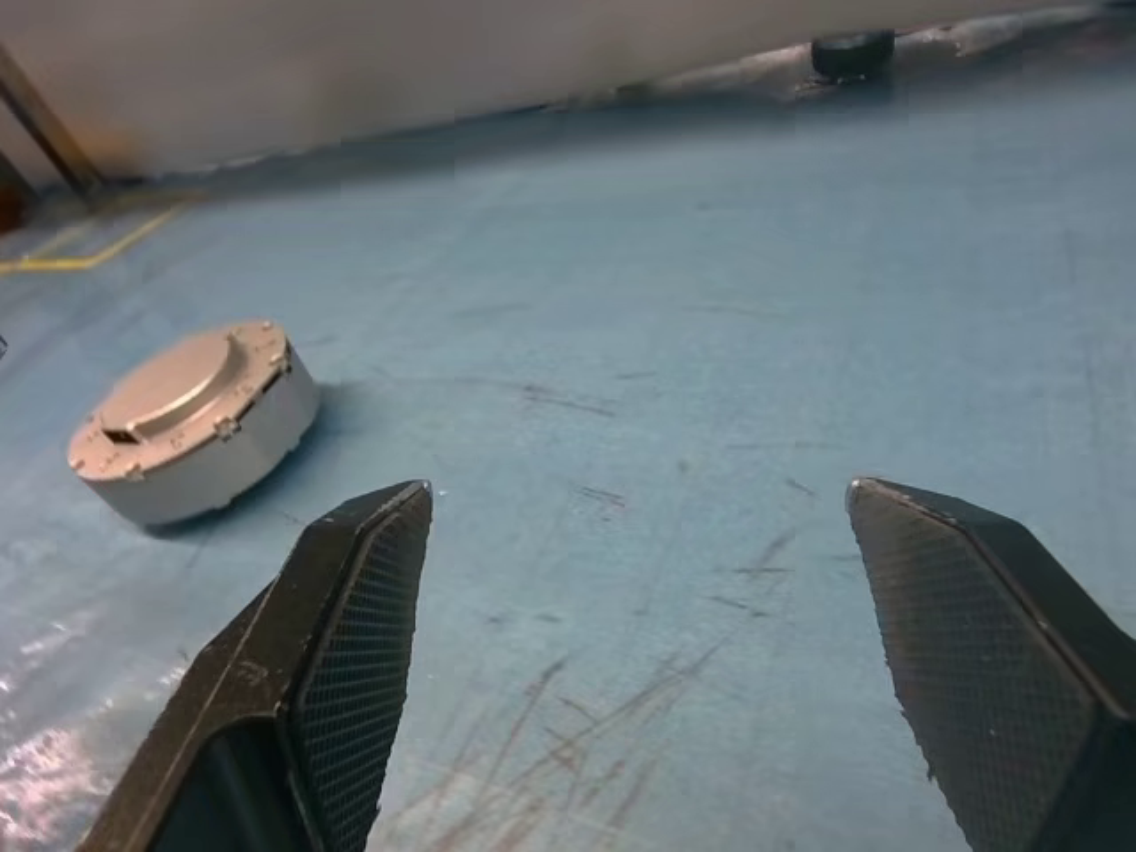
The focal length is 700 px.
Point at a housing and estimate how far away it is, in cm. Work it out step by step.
Pixel: (194, 421)
Edge pixels: (100, 496), (296, 352)
Size in pixels = √((296 - 100)² + (496 - 352)²) = 243 px
Physical size ≈ 9.3 cm
Depth = focal length · physical size / size in pixels = 700 · 9.3 / 243 = 26.8 cm
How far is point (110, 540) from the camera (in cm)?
30.9
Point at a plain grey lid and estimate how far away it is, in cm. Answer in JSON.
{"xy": [180, 382], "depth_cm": 28.2}
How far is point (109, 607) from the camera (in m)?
0.273
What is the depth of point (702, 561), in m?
0.204
